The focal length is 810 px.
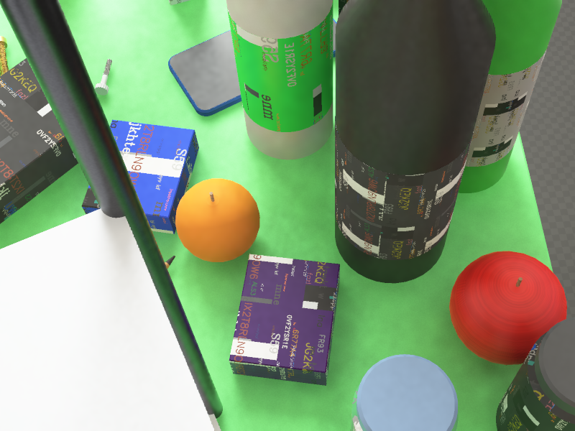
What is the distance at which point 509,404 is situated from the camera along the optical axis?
51.9 centimetres

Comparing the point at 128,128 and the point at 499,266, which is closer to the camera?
the point at 499,266

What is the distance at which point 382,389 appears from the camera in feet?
1.47

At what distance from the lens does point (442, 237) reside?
1.956ft

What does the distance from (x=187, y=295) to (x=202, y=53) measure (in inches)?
9.38

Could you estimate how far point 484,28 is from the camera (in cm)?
42.7

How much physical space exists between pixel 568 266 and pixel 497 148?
0.78m

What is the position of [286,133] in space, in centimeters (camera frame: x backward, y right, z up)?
(-65.6, -0.1, 6.6)

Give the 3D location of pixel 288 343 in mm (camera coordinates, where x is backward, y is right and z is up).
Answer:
(-576, 1, -91)

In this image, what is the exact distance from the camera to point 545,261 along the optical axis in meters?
0.63

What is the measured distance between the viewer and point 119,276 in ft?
1.03

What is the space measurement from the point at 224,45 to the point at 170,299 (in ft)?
1.29

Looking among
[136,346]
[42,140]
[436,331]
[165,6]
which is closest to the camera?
[136,346]

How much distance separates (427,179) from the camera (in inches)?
19.67

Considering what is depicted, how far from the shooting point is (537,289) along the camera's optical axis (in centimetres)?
54.0

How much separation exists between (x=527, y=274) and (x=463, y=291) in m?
0.04

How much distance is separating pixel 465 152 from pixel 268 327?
18.9 centimetres

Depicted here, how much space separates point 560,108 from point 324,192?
0.95 m

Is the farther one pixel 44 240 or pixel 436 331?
pixel 436 331

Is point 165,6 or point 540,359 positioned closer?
point 540,359

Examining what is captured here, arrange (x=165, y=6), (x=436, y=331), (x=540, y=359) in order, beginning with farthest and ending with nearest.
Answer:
(x=165, y=6) → (x=436, y=331) → (x=540, y=359)

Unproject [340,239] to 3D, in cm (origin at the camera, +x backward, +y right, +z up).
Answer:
(-62.1, 4.0, -1.8)

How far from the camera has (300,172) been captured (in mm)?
682
